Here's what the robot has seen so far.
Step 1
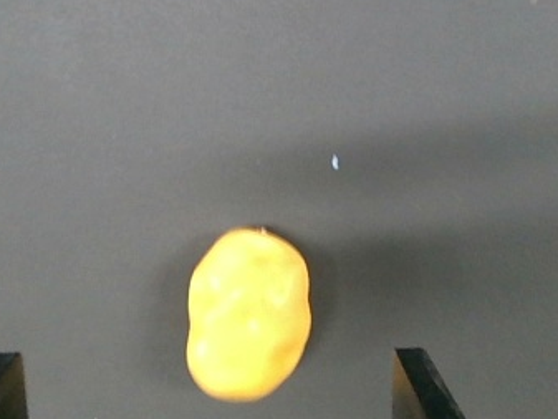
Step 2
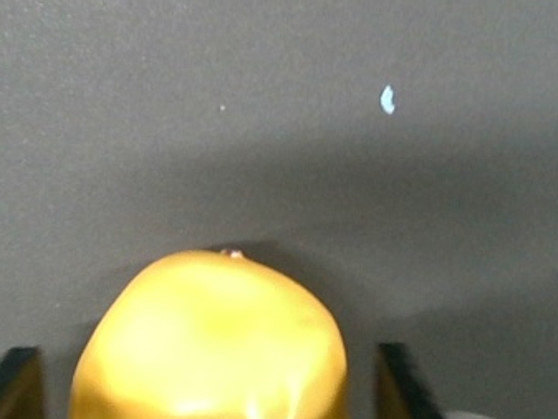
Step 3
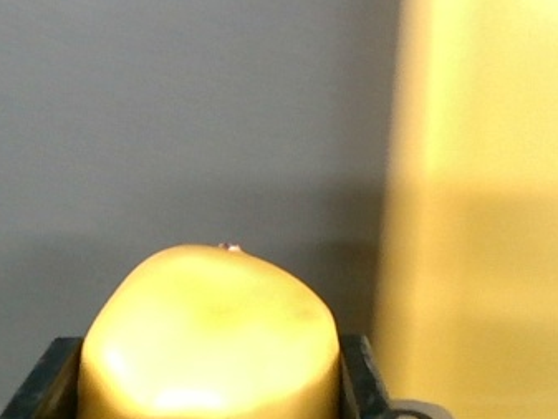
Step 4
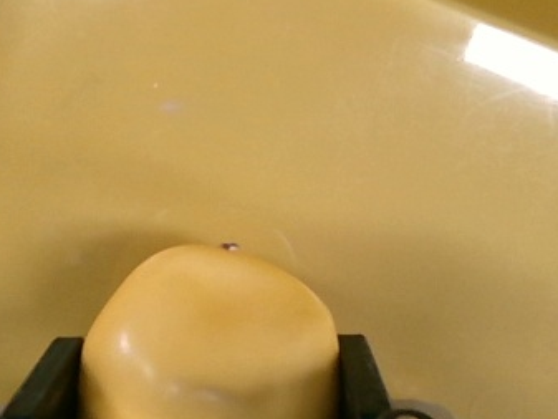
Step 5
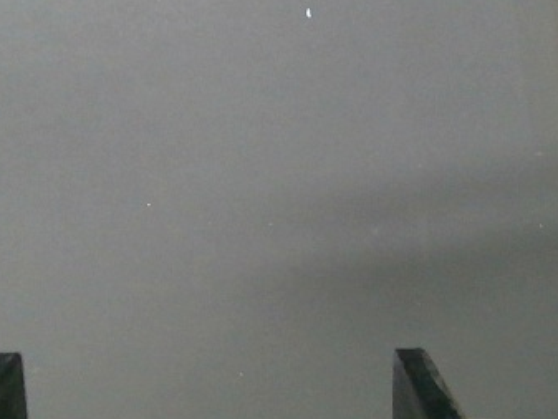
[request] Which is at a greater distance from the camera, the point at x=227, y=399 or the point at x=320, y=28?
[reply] The point at x=227, y=399
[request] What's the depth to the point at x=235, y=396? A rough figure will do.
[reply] 0.62m
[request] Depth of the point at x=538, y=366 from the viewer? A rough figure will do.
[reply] 0.62m
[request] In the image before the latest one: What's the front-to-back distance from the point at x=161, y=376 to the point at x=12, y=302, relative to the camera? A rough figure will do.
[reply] 0.04m
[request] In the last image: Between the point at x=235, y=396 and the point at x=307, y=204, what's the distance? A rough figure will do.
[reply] 0.20m
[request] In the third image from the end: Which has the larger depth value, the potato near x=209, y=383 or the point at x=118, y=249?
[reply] The point at x=118, y=249
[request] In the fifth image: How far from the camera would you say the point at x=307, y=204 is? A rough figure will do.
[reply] 0.57m
